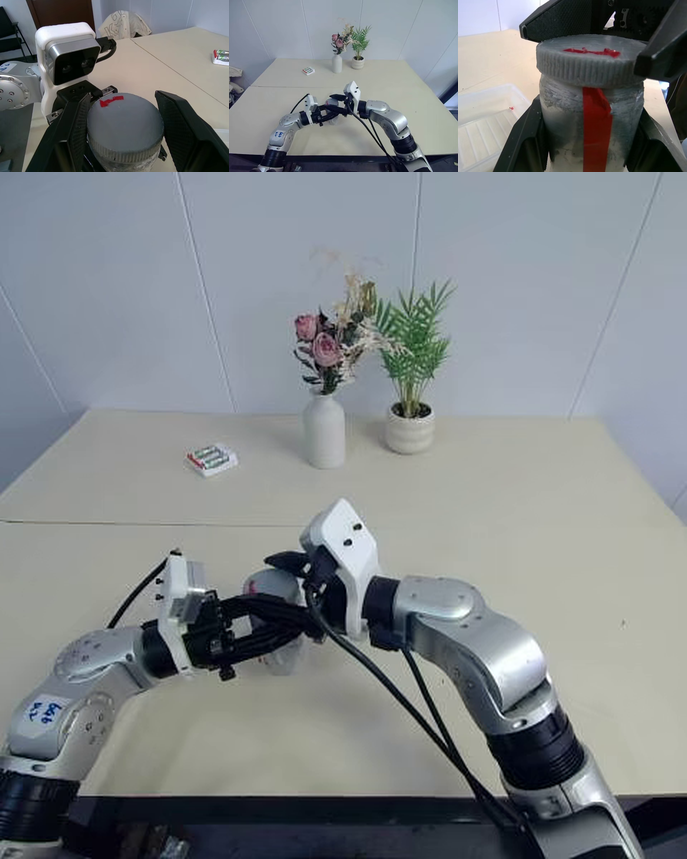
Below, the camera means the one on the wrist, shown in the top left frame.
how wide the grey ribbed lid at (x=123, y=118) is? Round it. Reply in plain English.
Best guess: 4 centimeters.
